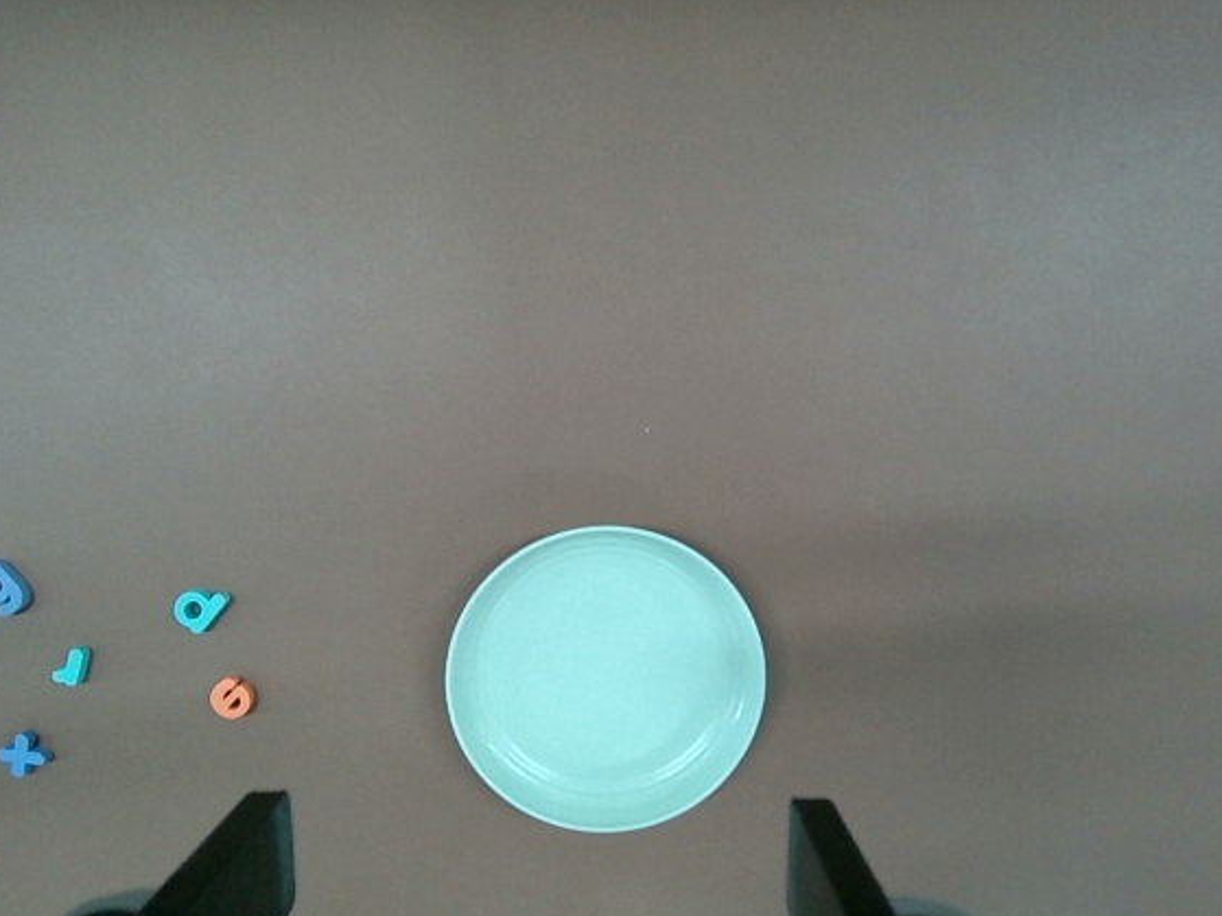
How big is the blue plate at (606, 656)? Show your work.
Real size ≈ 19.9 cm
Edges: (447, 679), (764, 679)
Size in the image = 764 - 447 = 317 px
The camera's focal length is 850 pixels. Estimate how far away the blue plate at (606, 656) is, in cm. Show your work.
Depth = focal length × real size / size in the image = 850 × 19.9 / 317 = 53.4 cm
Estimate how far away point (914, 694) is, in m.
0.550
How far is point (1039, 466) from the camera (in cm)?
52.7
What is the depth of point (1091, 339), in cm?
51.5
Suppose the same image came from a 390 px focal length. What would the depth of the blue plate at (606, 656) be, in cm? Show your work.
Depth = focal length × real size / size in the image = 390 × 19.9 / 317 = 24.5 cm
